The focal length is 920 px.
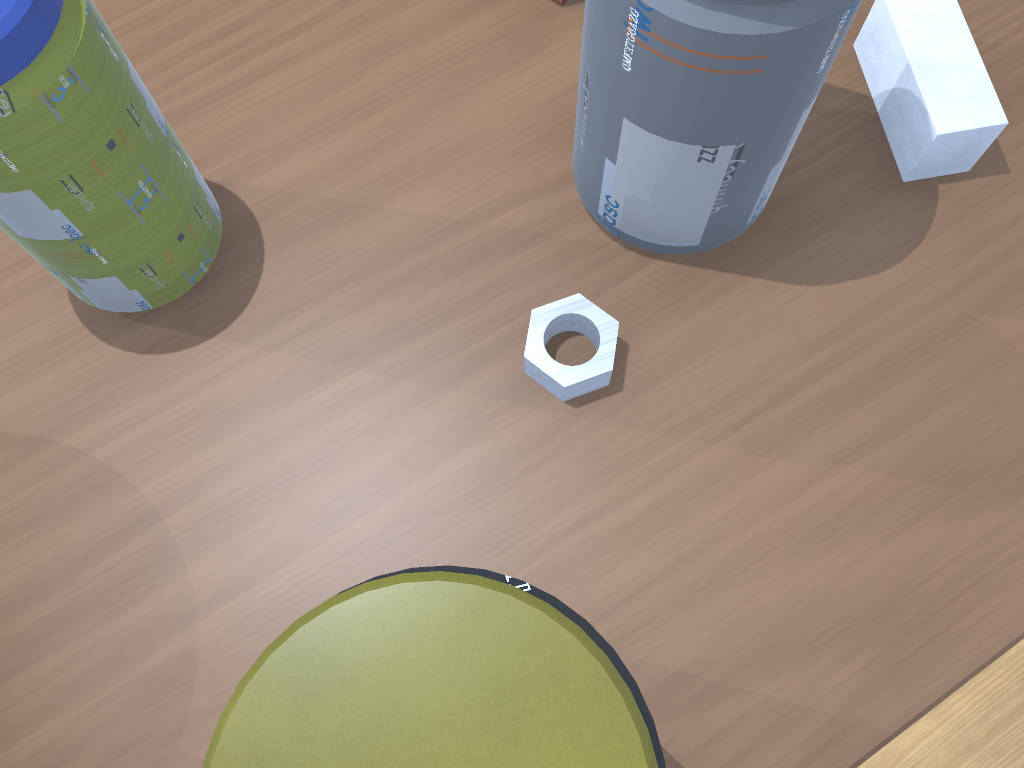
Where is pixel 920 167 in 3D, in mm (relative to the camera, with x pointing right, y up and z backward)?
(160, 85, -358)

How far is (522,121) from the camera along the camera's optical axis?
0.380m

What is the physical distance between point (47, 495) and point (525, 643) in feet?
0.780

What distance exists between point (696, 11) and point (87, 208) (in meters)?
0.190

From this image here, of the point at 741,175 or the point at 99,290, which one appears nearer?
the point at 741,175

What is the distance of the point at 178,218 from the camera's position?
0.321 meters

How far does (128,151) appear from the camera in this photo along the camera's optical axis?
28.1 cm

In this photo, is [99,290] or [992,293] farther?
[992,293]

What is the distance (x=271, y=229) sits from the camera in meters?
0.366

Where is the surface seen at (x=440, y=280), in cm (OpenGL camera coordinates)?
(-2.8, 4.0, -35.7)

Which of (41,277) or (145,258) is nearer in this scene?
(145,258)

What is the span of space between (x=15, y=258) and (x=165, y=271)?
0.258 ft

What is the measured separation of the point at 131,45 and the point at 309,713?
0.336 meters

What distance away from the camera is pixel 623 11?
25.0cm

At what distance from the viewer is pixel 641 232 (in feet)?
1.123

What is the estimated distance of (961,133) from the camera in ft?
1.111

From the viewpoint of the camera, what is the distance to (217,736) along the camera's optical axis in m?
0.163
